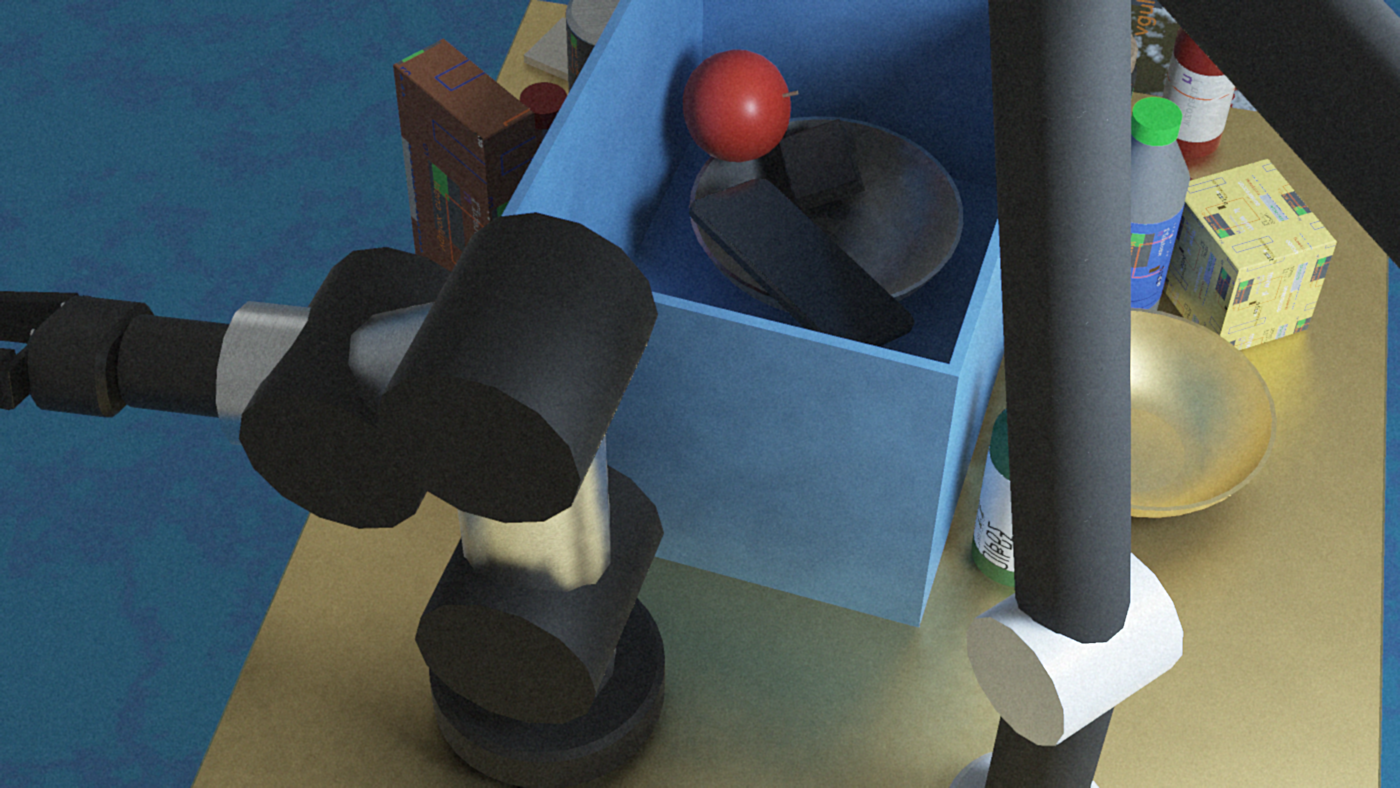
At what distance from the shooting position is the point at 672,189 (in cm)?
148.9

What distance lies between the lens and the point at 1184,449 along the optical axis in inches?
52.80

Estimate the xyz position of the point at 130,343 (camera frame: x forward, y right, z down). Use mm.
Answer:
(1121, -296, -26)

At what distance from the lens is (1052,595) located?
3.157ft

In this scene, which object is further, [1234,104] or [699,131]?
[1234,104]

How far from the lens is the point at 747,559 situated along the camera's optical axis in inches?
49.55

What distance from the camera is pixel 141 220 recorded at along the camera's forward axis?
8.689 feet

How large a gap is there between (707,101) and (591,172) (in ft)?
0.421

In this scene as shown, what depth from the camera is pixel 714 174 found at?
4.719 ft

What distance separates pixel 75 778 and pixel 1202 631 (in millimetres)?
1287

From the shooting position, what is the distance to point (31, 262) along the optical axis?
2.598 m

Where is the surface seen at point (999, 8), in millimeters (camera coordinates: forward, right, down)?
(797, 110, -142)

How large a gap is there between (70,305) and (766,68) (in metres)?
0.478

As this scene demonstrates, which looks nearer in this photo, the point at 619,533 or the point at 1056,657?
the point at 1056,657

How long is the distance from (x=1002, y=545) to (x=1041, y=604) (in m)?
0.281

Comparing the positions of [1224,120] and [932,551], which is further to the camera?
[1224,120]

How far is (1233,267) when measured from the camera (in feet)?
4.400
